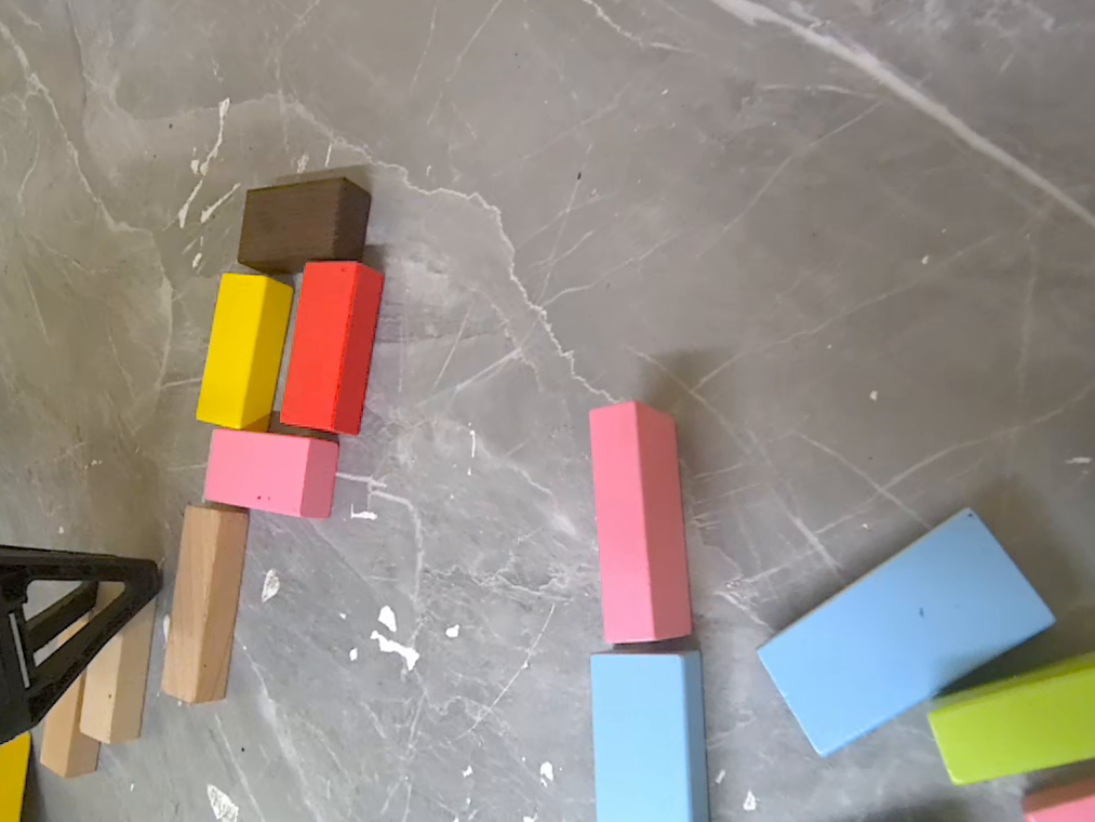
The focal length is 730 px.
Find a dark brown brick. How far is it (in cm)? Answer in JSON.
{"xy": [306, 223], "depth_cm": 29.0}
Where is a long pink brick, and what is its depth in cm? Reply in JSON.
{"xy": [635, 519], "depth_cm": 19.4}
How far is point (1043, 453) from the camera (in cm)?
17.5
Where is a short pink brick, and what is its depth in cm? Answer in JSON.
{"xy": [272, 475], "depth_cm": 28.6}
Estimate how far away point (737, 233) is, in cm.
21.7
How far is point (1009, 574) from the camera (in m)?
0.16
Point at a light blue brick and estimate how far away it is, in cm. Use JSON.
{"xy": [651, 771], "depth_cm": 19.9}
